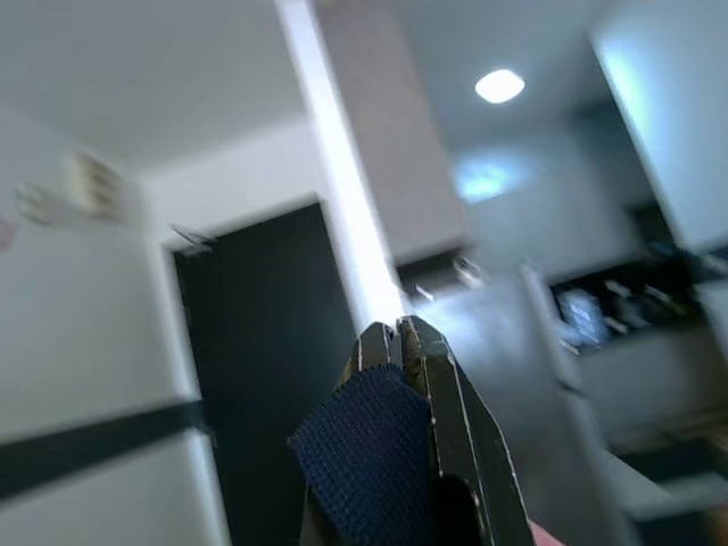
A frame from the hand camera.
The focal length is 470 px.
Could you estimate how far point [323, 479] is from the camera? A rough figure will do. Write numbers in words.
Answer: six centimetres
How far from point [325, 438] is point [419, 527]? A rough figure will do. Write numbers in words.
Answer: two centimetres
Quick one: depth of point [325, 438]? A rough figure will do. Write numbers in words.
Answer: seven centimetres
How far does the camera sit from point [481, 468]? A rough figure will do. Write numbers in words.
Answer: seven centimetres
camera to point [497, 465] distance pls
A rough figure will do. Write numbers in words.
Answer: seven centimetres
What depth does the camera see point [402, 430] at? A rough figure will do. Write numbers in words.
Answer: seven centimetres
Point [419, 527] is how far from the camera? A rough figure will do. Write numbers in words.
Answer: six centimetres
